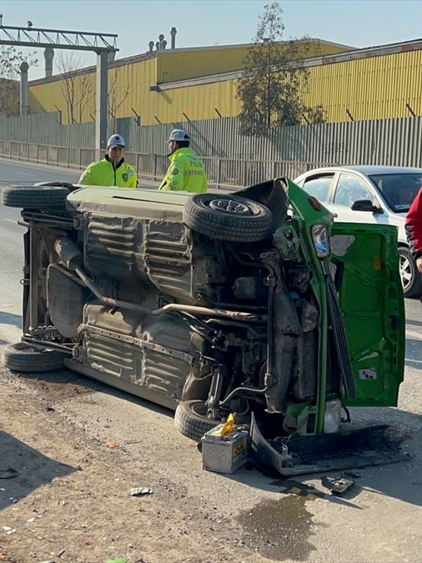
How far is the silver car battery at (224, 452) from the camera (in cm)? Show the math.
Opposite edges: (221, 424), (221, 474)
Real size ≈ 29.6 cm
Size in pixels = 474 - 424 = 50 px
Focal length ≈ 960 px
Distance from the camera = focal length · real size / size in pixels = 960 · 29.6 / 50 = 568.3 cm
